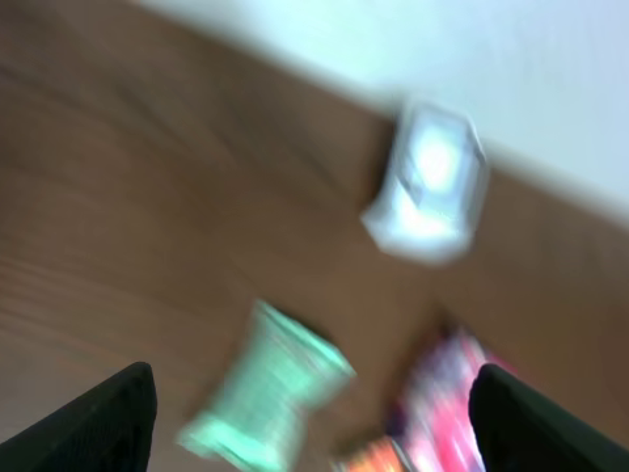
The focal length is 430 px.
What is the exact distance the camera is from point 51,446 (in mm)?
61

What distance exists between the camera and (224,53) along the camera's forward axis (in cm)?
45.5

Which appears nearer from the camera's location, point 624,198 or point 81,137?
point 81,137

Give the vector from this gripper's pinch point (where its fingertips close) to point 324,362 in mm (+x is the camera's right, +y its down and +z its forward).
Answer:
(10, 78, 281)

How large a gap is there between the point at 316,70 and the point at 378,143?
11.1 centimetres

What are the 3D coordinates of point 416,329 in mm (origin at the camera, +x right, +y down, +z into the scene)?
(109, 101, 459)

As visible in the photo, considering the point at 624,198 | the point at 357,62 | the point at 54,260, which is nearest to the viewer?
the point at 54,260

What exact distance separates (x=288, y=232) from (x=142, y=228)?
13.8 cm

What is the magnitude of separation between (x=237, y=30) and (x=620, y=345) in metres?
0.635

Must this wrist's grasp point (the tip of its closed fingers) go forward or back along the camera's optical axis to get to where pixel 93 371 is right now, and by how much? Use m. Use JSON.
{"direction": "forward", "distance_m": 0.234}

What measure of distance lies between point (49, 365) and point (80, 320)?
0.125 ft

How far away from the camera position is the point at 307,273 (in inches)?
16.76

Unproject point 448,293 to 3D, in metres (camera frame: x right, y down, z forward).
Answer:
(0.154, 0.066, 0.490)

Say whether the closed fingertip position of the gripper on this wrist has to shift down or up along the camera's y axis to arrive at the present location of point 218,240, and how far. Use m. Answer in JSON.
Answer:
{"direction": "up", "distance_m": 0.030}

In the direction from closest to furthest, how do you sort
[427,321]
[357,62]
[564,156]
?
[357,62], [427,321], [564,156]

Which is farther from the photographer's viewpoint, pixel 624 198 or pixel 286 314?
pixel 624 198

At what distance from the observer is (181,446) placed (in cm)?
34.0

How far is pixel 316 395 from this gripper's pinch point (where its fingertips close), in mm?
321

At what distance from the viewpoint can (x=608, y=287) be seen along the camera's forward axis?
0.608 meters

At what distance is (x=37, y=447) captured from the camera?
59mm

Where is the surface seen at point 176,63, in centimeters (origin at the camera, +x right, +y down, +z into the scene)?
(-14.0, -17.5, 42.9)

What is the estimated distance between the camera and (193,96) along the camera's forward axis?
42.7 cm

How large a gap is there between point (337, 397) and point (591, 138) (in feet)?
1.309

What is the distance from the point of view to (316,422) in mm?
389

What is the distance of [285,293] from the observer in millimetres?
410

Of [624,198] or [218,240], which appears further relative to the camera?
[624,198]

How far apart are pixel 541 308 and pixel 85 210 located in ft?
1.744
